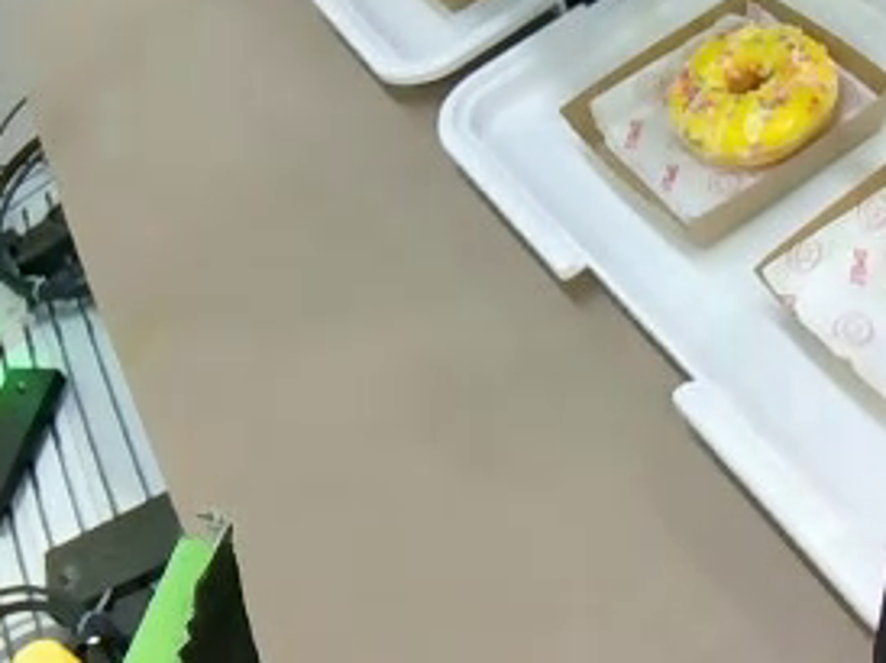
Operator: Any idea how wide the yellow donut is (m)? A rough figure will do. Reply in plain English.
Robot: Around 0.09 m across.
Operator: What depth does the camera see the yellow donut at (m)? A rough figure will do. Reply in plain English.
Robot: Around 0.61 m.
